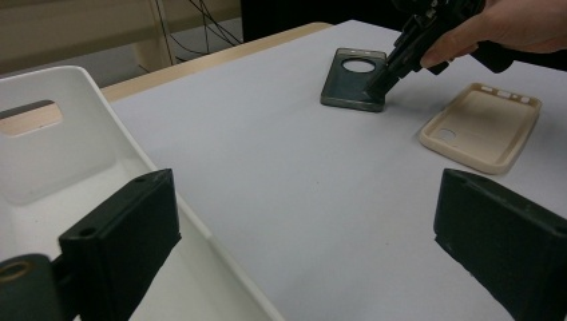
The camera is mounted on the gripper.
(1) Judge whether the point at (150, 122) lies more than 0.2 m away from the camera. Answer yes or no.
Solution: yes
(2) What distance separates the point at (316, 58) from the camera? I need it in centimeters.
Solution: Roughly 48.3 cm.
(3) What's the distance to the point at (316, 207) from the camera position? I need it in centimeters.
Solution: About 24.0 cm from the camera.
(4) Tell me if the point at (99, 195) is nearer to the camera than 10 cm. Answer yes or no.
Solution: no
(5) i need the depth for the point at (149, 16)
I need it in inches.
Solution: Approximately 58.5 in.
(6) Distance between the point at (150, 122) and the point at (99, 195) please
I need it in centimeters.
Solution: Around 11.3 cm, point to point.
